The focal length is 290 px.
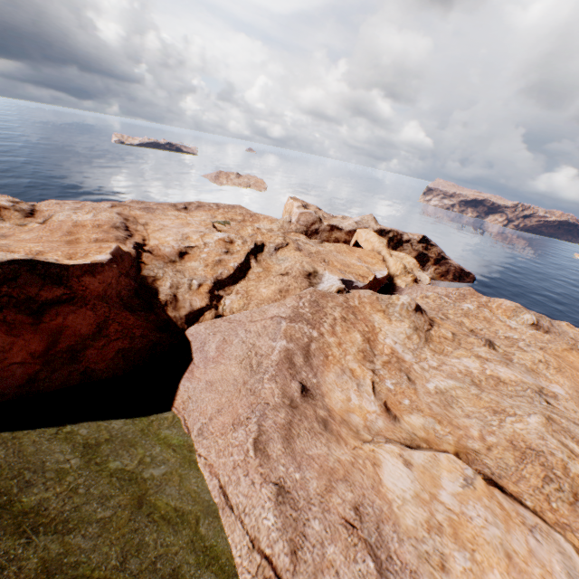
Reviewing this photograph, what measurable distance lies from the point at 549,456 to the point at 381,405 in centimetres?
969

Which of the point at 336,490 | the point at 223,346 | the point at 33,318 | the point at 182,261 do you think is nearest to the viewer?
the point at 336,490

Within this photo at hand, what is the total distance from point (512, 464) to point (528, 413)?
4617 millimetres

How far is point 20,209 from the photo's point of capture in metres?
34.1

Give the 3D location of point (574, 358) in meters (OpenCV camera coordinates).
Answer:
(28.89, 7.03, 29.39)

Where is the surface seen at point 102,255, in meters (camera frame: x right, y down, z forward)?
(-13.88, -2.52, 21.52)

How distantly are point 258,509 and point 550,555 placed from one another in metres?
13.9

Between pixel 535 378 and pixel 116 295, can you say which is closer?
pixel 116 295

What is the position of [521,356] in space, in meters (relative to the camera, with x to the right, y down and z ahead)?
(23.30, 6.77, 29.06)

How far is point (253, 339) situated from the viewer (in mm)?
24188

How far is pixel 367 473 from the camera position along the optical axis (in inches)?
595

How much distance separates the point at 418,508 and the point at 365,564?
4.00m

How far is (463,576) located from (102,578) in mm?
13756

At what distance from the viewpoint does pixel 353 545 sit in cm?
1209

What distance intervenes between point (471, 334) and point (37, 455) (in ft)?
124

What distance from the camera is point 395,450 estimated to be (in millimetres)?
16906

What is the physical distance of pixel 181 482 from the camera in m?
13.8

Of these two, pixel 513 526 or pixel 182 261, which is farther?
pixel 182 261

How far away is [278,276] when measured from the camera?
3603 cm

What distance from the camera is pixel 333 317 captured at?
93.1 ft

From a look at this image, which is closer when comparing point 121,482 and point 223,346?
point 121,482

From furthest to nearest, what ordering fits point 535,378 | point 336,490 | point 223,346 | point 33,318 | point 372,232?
1. point 372,232
2. point 535,378
3. point 223,346
4. point 33,318
5. point 336,490

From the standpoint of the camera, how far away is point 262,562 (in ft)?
37.2
